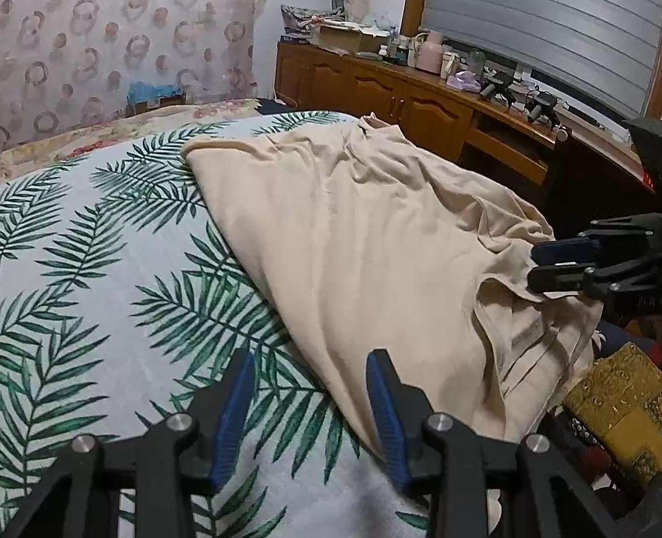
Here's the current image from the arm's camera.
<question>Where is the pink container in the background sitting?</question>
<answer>The pink container is on top of the wooden cabinet.</answer>
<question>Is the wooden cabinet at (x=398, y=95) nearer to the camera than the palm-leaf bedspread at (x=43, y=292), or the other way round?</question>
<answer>the palm-leaf bedspread</answer>
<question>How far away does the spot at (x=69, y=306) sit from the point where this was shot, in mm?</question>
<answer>167 millimeters</answer>
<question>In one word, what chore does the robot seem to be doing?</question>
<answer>Folding</answer>
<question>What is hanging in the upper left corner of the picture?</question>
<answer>A curtain with circle patterns</answer>
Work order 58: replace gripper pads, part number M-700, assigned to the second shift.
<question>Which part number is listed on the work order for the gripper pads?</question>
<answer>M-700</answer>
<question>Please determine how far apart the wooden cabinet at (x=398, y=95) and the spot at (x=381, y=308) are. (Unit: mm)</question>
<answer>1538 millimeters</answer>
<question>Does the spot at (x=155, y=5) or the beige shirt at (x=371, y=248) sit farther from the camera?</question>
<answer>the spot at (x=155, y=5)</answer>
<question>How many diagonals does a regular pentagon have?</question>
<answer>A regular pentagon has five diagonals.</answer>
